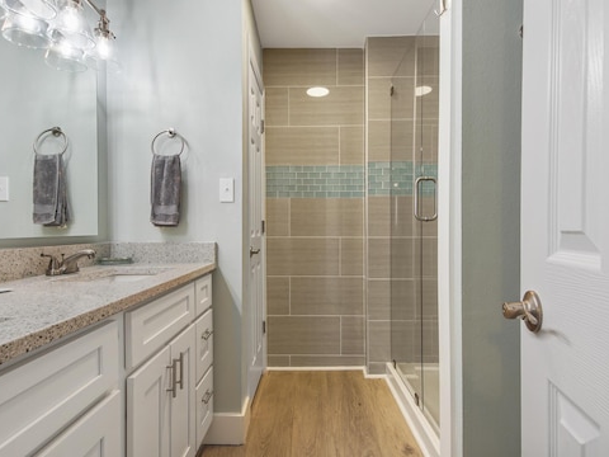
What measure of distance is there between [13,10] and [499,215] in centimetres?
171

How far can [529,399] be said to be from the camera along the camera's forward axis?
0.74 metres

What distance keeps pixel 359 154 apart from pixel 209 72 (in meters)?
1.40

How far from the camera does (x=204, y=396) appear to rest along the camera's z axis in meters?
1.63

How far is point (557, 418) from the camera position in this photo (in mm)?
654

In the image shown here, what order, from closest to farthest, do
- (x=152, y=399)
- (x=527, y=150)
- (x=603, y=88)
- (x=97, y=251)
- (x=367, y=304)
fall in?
1. (x=603, y=88)
2. (x=527, y=150)
3. (x=152, y=399)
4. (x=97, y=251)
5. (x=367, y=304)

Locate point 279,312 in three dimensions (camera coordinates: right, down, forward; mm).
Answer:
(-197, 647, 2857)

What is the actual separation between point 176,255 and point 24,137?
811 mm

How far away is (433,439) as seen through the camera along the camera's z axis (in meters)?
1.79

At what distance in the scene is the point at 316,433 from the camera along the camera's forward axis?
6.56 ft

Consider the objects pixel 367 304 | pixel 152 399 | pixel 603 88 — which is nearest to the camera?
pixel 603 88

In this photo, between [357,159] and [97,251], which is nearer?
[97,251]

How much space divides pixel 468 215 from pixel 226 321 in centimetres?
121

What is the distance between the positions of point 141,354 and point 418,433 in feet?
5.23

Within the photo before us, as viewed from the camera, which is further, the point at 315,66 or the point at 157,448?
the point at 315,66

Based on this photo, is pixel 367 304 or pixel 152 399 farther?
pixel 367 304

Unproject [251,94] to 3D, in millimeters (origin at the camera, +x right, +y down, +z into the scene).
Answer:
(-320, -800, 2210)

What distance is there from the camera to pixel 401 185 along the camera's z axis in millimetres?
2580

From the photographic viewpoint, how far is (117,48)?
1.82 meters

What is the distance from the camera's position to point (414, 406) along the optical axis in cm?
212

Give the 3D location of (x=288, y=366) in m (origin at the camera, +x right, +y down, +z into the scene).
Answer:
(-0.13, 1.06, 2.87)

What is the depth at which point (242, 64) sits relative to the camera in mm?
1873

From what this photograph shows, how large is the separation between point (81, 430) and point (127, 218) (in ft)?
4.23
